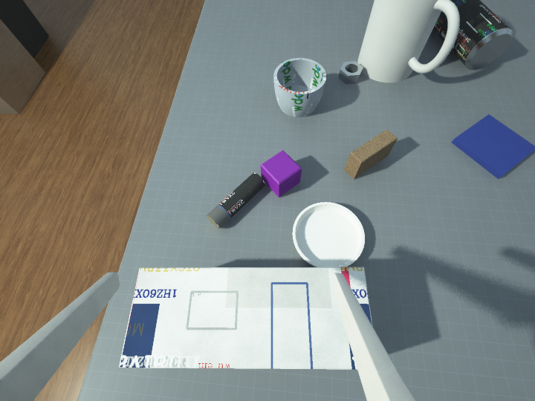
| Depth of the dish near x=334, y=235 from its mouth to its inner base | 1 cm |
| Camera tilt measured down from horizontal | 63° |
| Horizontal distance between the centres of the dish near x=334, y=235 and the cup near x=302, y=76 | 18 cm |
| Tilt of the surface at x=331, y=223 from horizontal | 0° |
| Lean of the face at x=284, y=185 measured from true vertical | 1° |
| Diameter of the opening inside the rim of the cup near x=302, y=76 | 5 cm |
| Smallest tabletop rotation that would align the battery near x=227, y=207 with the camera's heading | 47° |
